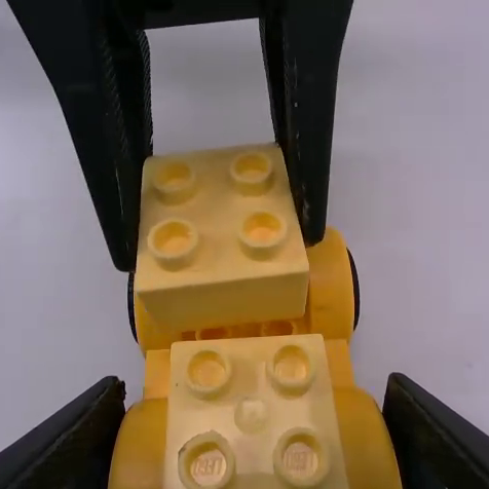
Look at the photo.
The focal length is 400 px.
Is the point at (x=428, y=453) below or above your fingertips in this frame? below
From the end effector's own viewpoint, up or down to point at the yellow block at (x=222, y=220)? up
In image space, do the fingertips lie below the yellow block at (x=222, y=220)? yes
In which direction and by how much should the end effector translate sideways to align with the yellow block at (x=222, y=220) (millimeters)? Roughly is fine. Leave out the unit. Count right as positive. -8
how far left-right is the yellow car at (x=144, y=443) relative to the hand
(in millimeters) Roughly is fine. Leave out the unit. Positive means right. -21
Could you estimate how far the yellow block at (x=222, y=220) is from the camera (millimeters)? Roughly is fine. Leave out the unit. 90
